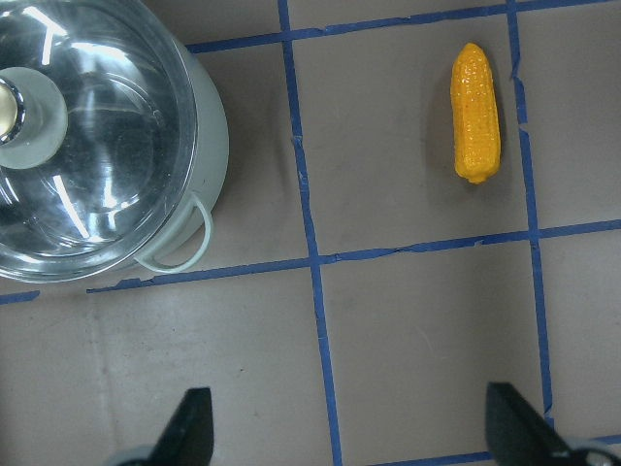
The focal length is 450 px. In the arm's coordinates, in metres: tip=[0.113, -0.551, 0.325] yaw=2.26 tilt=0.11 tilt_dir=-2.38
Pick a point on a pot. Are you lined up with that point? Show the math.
Pot: at (98, 147)
Going straight down, the gripper lands at: (327, 287)
Error right in the image ≈ -0.188 m
Error up in the image ≈ 0.134 m
Image right, in the arm's axes = (cos(yaw), sin(yaw)) = (cos(2.26), sin(2.26)) = (-0.636, 0.772)
Image up, in the arm's axes = (-sin(yaw), cos(yaw)) = (-0.772, -0.636)
Move = error right × image right + error up × image up = -0.188 × (-0.636, 0.772) + 0.134 × (-0.772, -0.636) = (0.016, -0.230) m
Target = tip + move = (0.113, -0.551) + (0.016, -0.230) = (0.129, -0.781) m
Distance to move = √(0.016² + (-0.230)²) = 0.231 m
Lined up (within 0.02 m)? 0.231 ≥ 0.02, so no
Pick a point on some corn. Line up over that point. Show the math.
Corn: at (475, 112)
Going straight down, the gripper lands at: (327, 287)
Error right in the image ≈ 0.147 m
Error up in the image ≈ 0.172 m
Image right, in the arm's axes = (cos(yaw), sin(yaw)) = (cos(2.26), sin(2.26)) = (-0.636, 0.772)
Image up, in the arm's axes = (-sin(yaw), cos(yaw)) = (-0.772, -0.636)
Move = error right × image right + error up × image up = 0.147 × (-0.636, 0.772) + 0.172 × (-0.772, -0.636) = (-0.226, 0.004) m
Target = tip + move = (0.113, -0.551) + (-0.226, 0.004) = (-0.113, -0.547) m
Distance to move = √((-0.226)² + 0.004²) = 0.226 m
Lined up already (within 0.02 m)? 0.226 ≥ 0.02, so no
